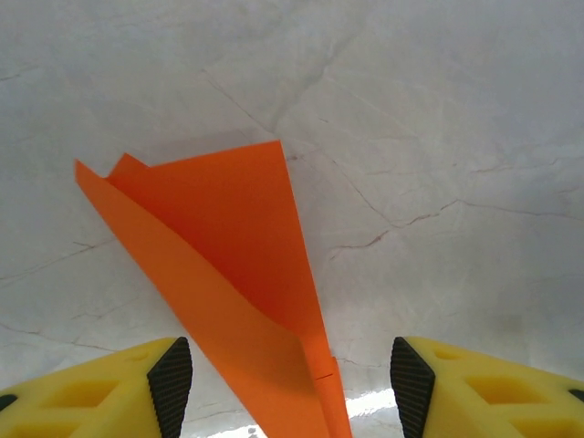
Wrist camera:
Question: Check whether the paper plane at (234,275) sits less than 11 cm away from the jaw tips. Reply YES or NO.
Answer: YES

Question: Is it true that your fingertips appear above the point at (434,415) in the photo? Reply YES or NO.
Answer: YES

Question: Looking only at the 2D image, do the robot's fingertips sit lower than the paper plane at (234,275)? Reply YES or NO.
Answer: YES

